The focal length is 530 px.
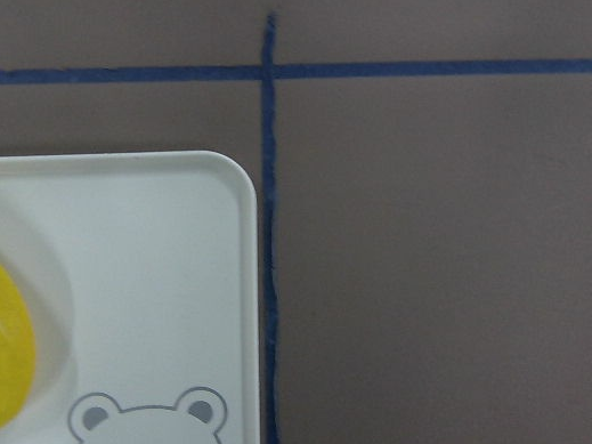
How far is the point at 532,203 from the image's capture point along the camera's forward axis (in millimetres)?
372

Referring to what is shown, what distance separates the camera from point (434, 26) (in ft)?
1.18

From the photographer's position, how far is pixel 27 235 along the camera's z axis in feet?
1.10

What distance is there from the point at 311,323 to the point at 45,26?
10.24 inches

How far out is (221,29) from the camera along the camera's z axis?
346 millimetres

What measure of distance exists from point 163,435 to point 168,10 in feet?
0.91

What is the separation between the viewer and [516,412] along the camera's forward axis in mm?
376

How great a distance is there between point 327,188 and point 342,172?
0.01m

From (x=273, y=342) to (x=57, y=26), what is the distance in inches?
9.81

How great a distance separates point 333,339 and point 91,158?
19.7 cm

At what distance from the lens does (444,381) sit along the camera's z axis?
0.37 meters

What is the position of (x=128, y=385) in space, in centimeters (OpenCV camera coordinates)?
(-11.0, 10.7, 34.3)

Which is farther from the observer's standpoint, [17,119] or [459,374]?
[459,374]

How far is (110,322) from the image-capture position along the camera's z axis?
1.119 ft

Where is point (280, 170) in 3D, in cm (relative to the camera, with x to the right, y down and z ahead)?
(-1.1, -3.4, 35.2)

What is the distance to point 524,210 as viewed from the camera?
1.220ft

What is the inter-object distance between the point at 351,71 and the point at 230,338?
0.20 m

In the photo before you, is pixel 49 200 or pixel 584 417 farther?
pixel 584 417

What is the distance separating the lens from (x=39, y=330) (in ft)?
1.11

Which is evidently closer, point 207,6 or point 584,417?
point 207,6

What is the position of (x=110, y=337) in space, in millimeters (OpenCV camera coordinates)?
(-121, 75, 341)
